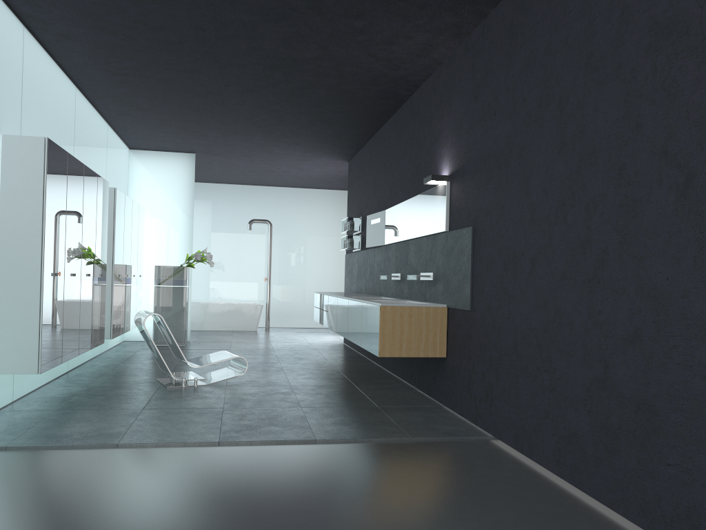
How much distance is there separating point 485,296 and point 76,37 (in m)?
5.00

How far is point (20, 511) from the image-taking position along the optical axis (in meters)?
3.39

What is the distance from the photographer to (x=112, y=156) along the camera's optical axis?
34.5ft

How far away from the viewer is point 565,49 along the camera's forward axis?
14.0ft

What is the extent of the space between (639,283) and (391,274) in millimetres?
5568

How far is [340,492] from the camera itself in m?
3.84

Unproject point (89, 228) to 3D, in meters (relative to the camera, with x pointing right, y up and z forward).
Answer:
(-3.19, 0.61, 7.41)

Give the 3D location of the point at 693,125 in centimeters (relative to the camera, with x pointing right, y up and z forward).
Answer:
(168, 75, 302)

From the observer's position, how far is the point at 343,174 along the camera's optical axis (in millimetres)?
14254

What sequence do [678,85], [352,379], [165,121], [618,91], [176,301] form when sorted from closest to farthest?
[678,85], [618,91], [352,379], [165,121], [176,301]

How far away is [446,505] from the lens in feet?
12.0

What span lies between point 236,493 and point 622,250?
273 cm

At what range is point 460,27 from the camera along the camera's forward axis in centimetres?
593

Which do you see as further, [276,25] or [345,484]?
[276,25]

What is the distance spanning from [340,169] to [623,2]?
10.2 metres

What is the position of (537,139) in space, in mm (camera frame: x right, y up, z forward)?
(1394, 1047, 4620)

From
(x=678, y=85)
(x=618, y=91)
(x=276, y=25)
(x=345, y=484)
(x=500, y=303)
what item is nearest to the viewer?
(x=678, y=85)

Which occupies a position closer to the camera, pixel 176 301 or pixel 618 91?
pixel 618 91

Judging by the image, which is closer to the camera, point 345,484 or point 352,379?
point 345,484

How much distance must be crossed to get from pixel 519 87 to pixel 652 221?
2.08m

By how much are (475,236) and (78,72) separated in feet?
17.5

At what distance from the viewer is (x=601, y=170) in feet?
12.4

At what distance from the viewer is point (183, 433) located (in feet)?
16.7
